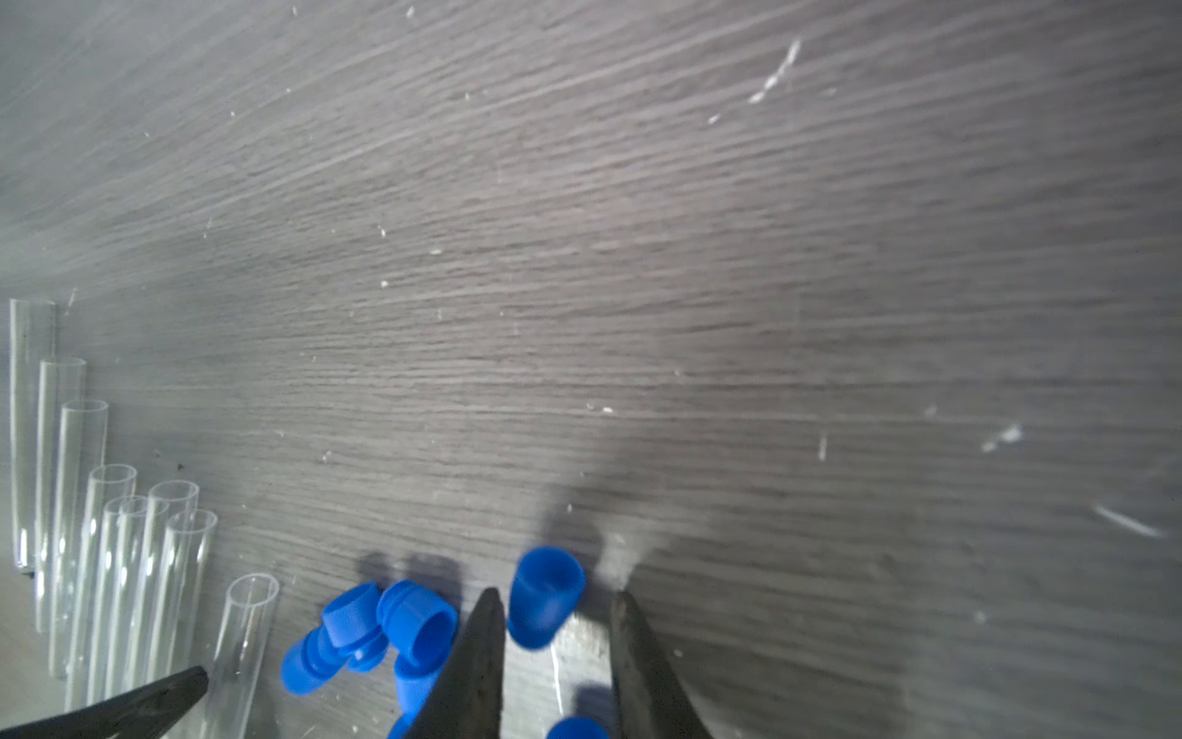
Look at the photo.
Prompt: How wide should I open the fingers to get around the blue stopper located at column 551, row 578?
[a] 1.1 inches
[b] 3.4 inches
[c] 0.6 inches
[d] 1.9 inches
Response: c

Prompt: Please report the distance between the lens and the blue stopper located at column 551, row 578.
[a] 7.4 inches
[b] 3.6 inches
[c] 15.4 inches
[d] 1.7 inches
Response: b

